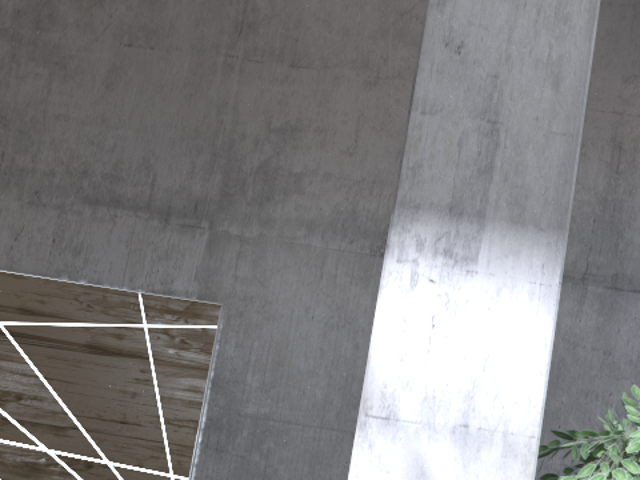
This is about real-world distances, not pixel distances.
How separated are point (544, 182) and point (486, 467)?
2.20 feet

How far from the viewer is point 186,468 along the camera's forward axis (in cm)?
596

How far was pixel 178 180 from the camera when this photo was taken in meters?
6.42

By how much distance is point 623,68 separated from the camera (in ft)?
20.9

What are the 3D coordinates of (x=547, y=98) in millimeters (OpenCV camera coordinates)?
(531, -329, 2748)

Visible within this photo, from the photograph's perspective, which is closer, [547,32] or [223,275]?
[547,32]

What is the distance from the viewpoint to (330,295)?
6.17 metres

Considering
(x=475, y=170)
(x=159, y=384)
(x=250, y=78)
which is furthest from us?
(x=250, y=78)

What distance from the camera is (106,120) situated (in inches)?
258

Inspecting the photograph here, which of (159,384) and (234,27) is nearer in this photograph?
(159,384)

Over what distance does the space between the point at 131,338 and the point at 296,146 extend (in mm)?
1355

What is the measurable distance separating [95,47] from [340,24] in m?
1.35

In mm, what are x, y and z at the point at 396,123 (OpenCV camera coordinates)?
(417, -623, 6401)

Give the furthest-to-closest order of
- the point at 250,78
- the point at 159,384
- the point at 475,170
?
the point at 250,78 → the point at 159,384 → the point at 475,170

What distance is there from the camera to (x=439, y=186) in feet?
8.90

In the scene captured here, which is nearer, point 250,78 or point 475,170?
point 475,170

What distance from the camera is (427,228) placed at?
2688 millimetres

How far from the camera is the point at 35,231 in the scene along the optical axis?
252 inches

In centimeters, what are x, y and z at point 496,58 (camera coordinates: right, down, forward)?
(42, -42, 279)

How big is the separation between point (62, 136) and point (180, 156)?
662 mm

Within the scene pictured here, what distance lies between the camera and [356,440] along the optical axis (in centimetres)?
257

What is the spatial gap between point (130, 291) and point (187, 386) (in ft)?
1.96

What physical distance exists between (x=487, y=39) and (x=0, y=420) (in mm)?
4116
